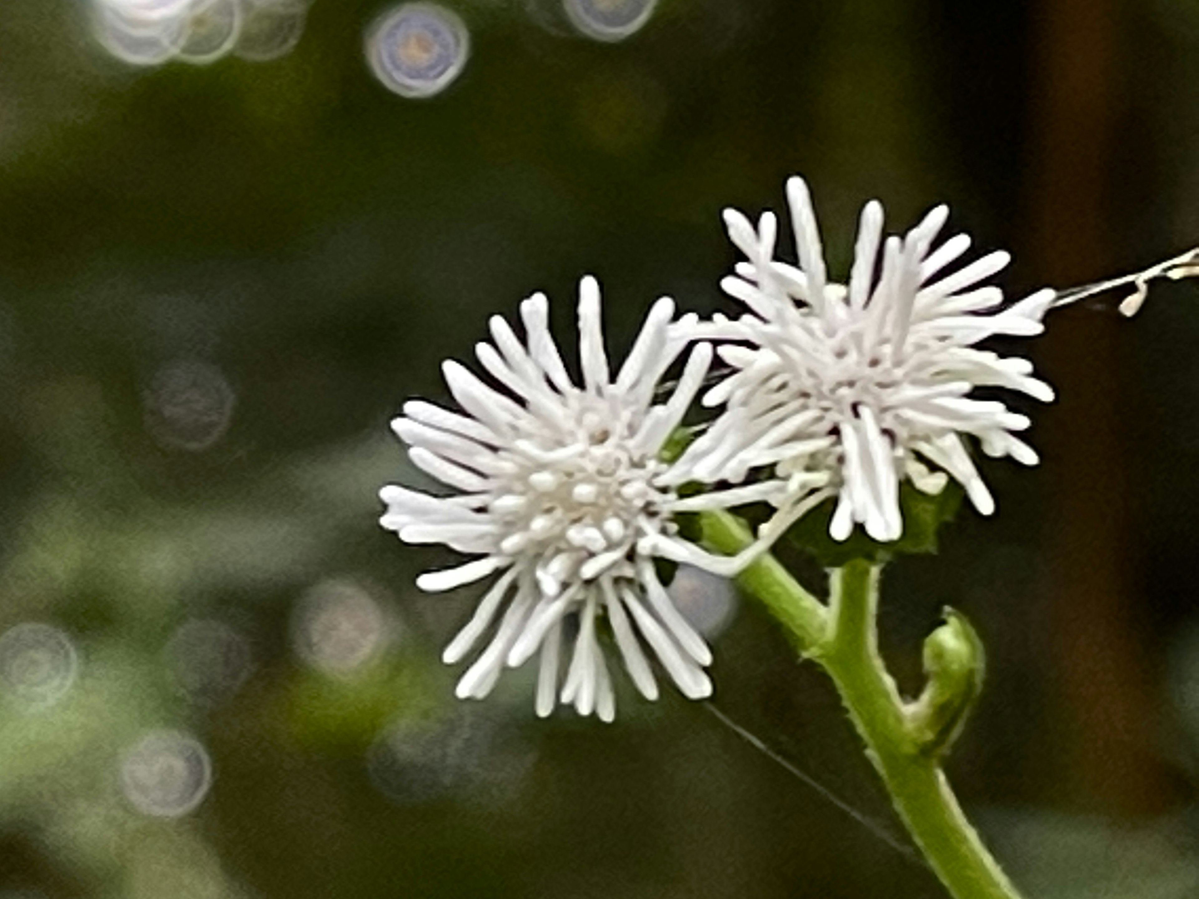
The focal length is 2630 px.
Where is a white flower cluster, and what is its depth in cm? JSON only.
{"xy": [769, 442], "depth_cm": 5.9}
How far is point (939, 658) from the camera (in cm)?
6.4
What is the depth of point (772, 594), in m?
0.065
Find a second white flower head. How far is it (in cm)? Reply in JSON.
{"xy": [863, 368], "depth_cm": 6.0}
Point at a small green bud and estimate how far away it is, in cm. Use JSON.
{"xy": [947, 685], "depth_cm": 6.4}
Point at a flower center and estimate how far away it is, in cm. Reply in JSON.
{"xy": [577, 499], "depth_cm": 6.2}
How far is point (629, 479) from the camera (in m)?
0.061
